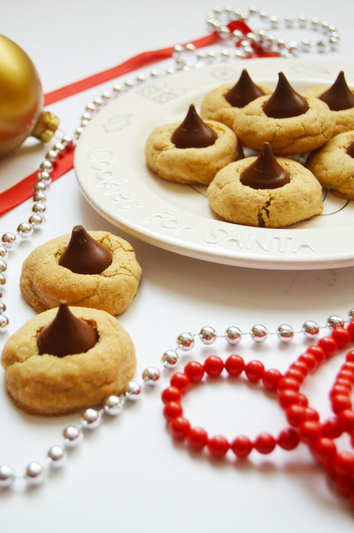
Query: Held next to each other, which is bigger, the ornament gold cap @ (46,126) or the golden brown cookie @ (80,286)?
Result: The golden brown cookie
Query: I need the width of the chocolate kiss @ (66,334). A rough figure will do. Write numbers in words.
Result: Two centimetres
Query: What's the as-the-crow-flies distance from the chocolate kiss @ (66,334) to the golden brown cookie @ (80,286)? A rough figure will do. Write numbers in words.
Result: Four centimetres
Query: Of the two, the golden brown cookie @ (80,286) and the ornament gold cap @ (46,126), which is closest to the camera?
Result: The golden brown cookie
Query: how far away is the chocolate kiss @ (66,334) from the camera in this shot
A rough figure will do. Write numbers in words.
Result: Thirty centimetres
